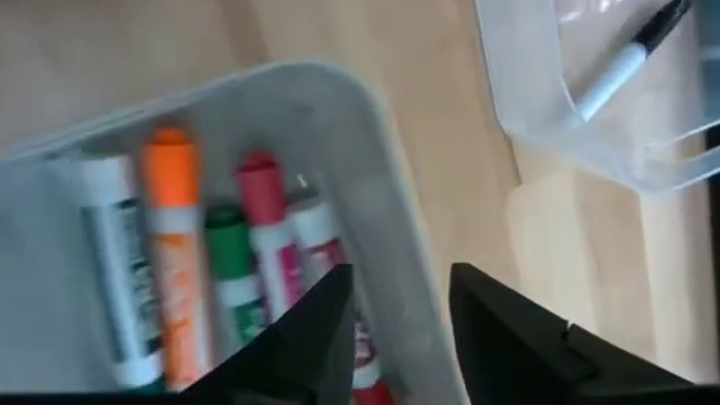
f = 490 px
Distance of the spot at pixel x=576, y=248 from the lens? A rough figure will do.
The spot at pixel x=576, y=248 appears at a camera distance of 28 centimetres.
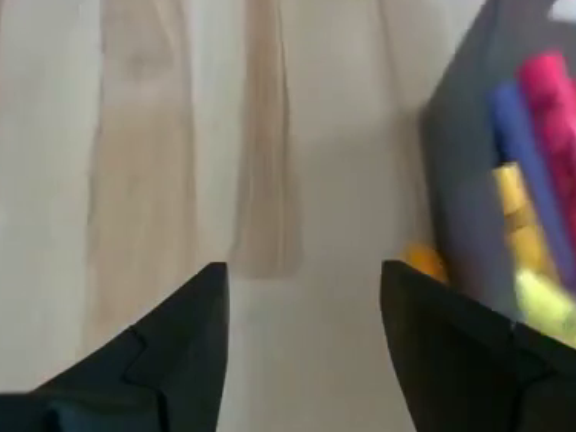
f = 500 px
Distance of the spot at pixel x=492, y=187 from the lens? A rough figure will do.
The spot at pixel x=492, y=187 appears at a camera distance of 18 centimetres.
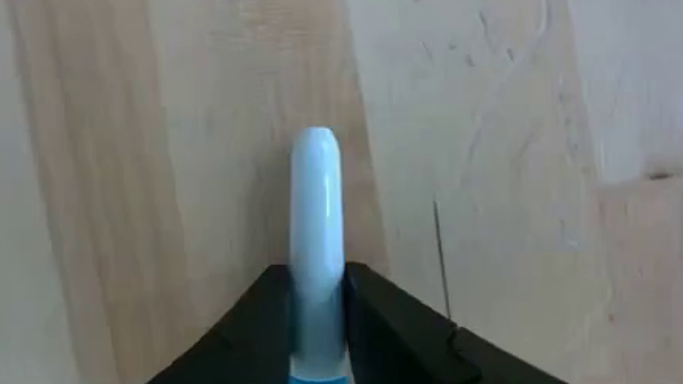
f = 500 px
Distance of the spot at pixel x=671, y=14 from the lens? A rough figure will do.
The spot at pixel x=671, y=14 appears at a camera distance of 10 centimetres.
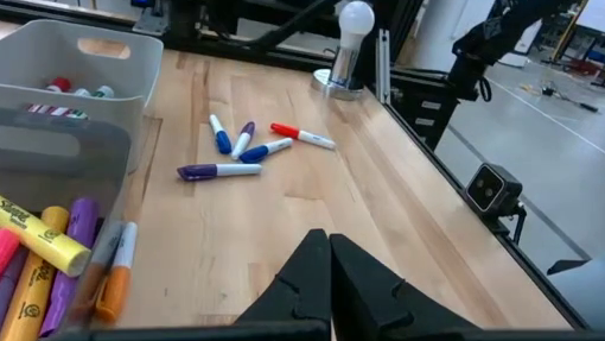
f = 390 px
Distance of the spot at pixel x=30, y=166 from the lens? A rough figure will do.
The spot at pixel x=30, y=166 appears at a camera distance of 30 centimetres.
